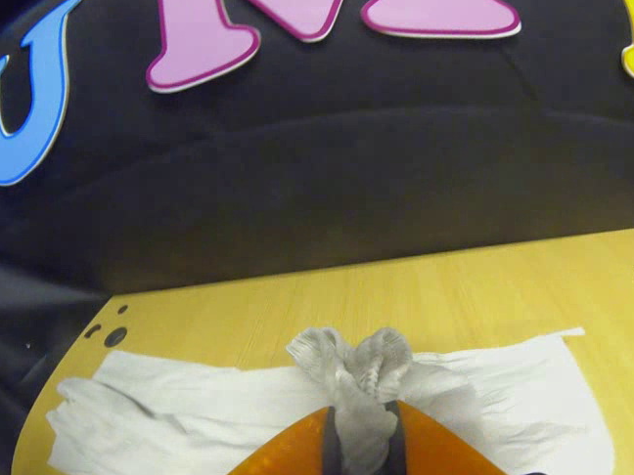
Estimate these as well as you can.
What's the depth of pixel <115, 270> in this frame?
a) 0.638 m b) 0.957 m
a

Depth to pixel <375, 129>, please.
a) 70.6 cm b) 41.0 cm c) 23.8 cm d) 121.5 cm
b

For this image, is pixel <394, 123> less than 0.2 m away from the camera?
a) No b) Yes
a

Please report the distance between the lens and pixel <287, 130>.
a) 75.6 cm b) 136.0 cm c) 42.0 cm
c

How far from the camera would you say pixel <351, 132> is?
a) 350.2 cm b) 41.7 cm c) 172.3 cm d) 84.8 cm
b

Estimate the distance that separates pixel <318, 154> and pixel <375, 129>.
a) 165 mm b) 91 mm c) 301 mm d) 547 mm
b

